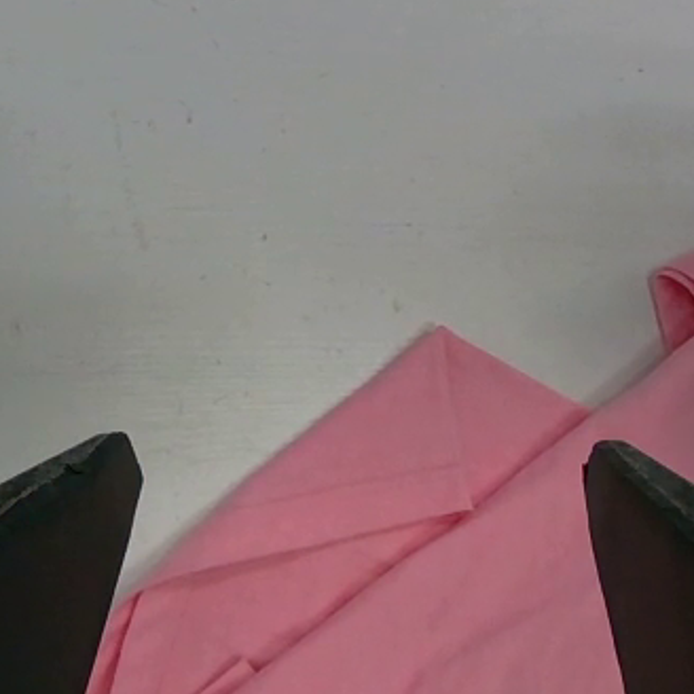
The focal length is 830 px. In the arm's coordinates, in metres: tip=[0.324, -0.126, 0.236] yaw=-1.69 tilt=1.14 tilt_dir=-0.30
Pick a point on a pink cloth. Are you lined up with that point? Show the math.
Pink cloth: at (362, 671)
Going straight down, the gripper lands at: (186, 509)
Offset right in the image ≈ 0.076 m
Offset up in the image ≈ -0.067 m
Image right, in the arm's axes = (cos(yaw), sin(yaw)) = (cos(-1.69), sin(-1.69)) = (-0.119, -0.993)
Image up, in the arm's axes = (-sin(yaw), cos(yaw)) = (0.993, -0.119)
Move = offset right × image right + offset up × image up = 0.076 × (-0.119, -0.993) + (-0.067) × (0.993, -0.119) = (-0.076, -0.067) m
Target = tip + move = (0.324, -0.126) + (-0.076, -0.067) = (0.248, -0.193) m
Distance to move = √((-0.076)² + (-0.067)²) = 0.101 m
Lined up (within 0.02 m)? 0.101 ≥ 0.02, so no
